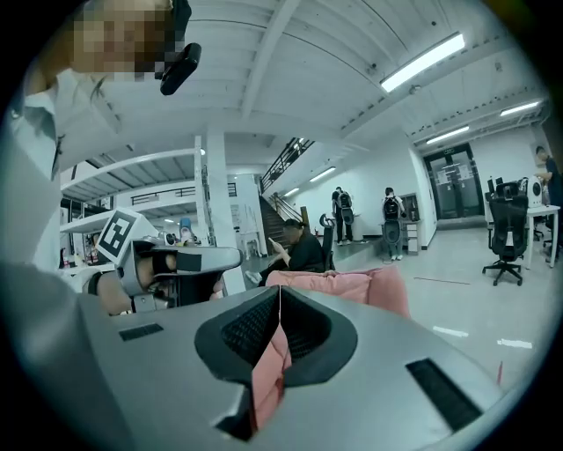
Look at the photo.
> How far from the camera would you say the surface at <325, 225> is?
About 1.49 m from the camera.
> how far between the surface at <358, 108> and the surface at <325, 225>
Looks like 2.22 m.
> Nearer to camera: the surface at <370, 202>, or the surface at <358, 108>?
The surface at <358, 108> is nearer.
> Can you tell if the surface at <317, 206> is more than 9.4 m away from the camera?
Nope.
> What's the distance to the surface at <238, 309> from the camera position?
Maybe 0.07 m.
